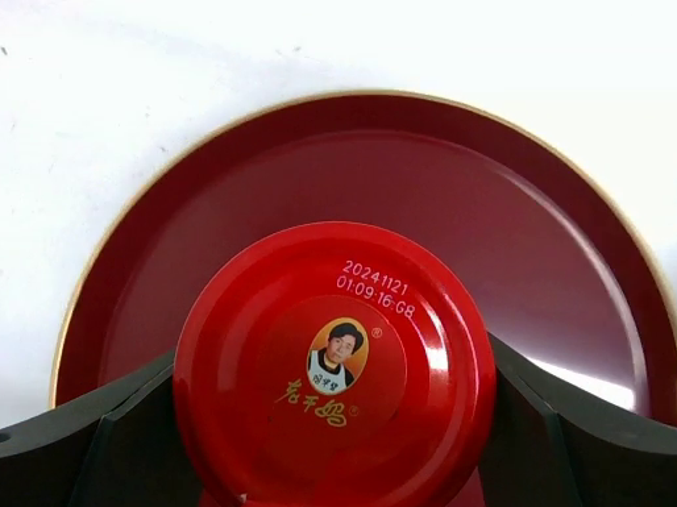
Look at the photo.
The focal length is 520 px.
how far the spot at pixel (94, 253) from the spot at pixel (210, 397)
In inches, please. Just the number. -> 7.5
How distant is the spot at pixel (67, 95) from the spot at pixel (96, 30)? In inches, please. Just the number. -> 1.8
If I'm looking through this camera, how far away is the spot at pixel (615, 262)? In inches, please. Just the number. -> 10.5
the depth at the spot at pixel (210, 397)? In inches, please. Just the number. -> 4.0
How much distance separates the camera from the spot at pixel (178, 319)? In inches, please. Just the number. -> 10.8
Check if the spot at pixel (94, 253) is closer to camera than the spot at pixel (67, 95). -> yes
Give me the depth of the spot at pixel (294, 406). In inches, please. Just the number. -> 3.9
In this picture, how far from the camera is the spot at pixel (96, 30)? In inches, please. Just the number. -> 12.9
